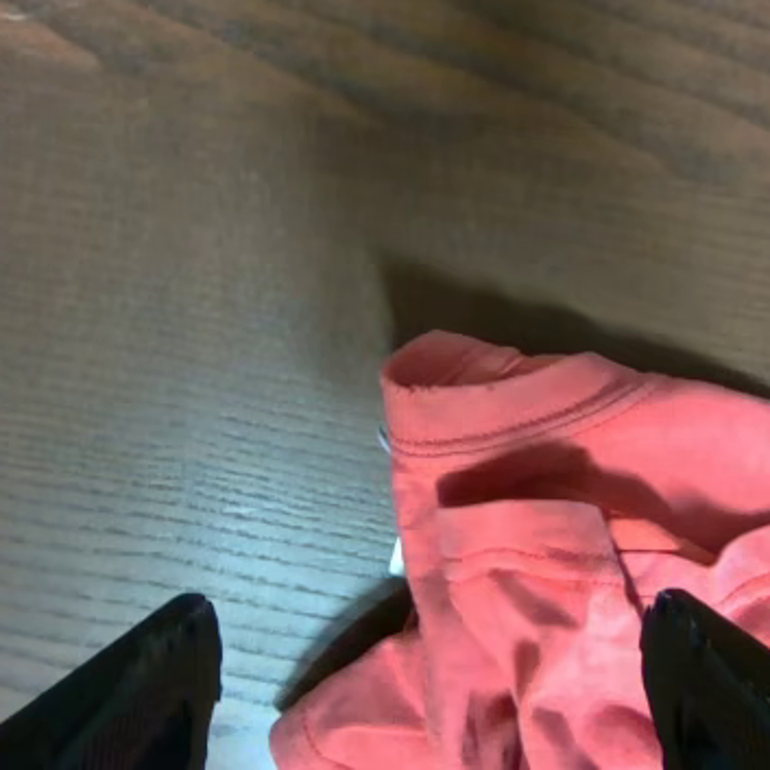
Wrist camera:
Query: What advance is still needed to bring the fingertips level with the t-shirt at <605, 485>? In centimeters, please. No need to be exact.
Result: 10
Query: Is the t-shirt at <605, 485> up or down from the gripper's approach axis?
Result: down
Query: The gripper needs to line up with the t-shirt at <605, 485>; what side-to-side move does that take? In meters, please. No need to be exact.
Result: 0.05 right
